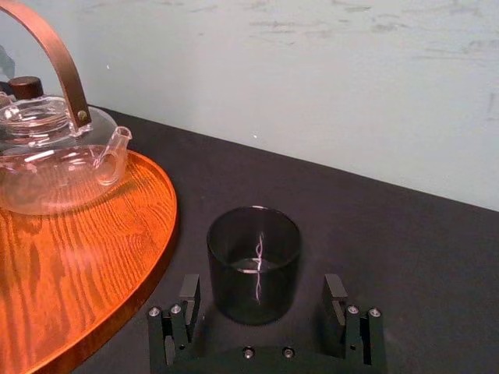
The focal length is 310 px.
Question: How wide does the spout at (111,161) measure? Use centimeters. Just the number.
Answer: 2.4

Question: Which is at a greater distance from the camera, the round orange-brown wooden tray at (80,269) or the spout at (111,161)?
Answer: spout

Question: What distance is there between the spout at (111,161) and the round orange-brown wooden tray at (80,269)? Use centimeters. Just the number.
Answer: 10.5

